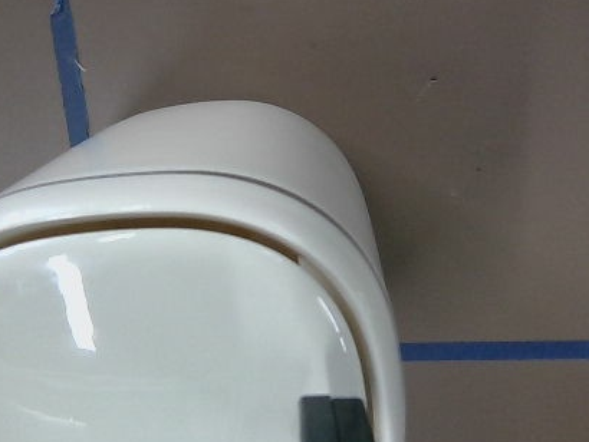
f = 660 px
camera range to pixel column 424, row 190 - 28.6 centimetres
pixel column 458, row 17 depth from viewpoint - 25.9 centimetres
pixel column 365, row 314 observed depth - 16.1 centimetres
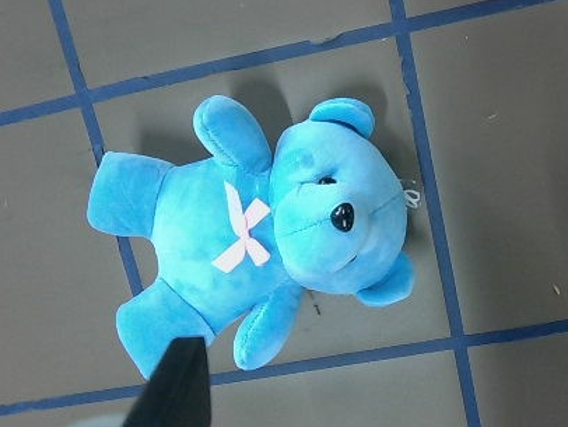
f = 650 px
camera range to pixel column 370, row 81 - 44.5 centimetres
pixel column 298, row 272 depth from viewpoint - 40.1 centimetres
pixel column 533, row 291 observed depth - 44.9 centimetres
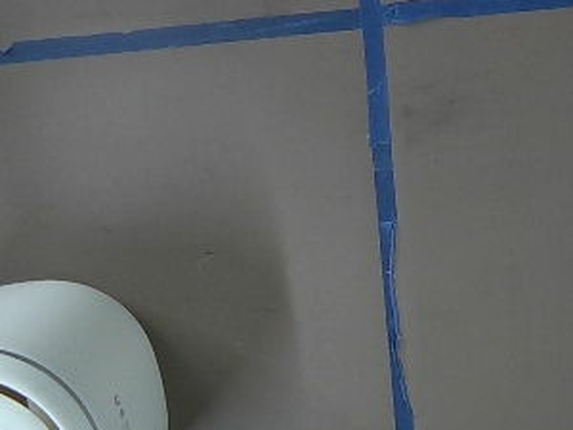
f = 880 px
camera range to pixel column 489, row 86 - 42.7 centimetres
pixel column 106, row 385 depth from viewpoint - 37.9 centimetres
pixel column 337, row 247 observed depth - 45.0 centimetres
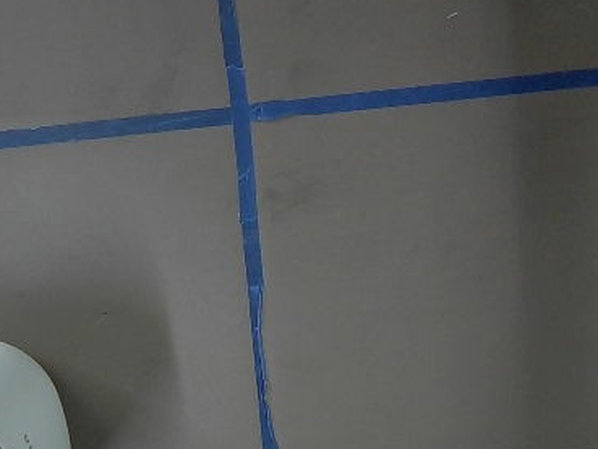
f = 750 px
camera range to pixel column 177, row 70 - 42.8 centimetres
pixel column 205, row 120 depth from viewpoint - 43.3 centimetres
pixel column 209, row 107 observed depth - 43.3 centimetres
